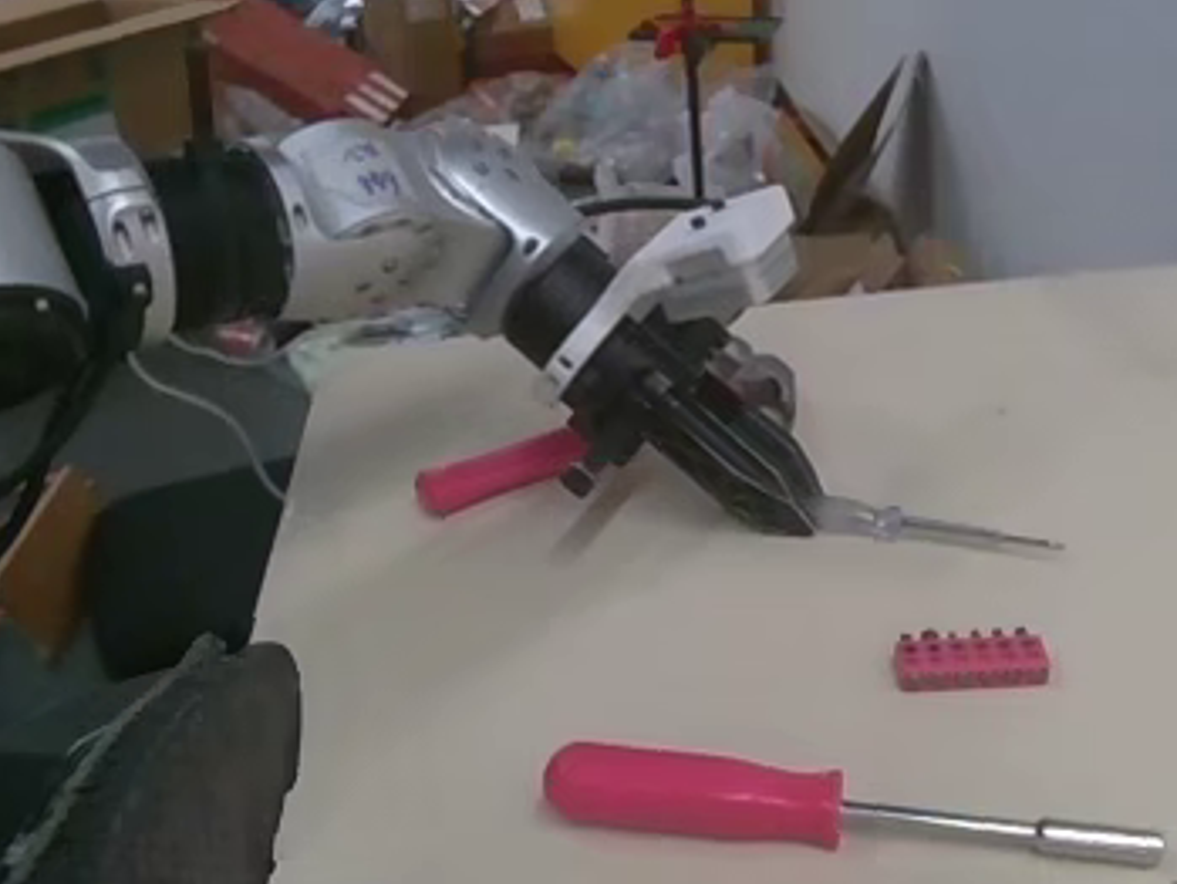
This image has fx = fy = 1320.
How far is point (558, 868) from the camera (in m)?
0.376
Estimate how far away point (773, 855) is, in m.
0.375
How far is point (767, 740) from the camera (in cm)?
41.3
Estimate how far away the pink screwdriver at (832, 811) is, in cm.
37.0
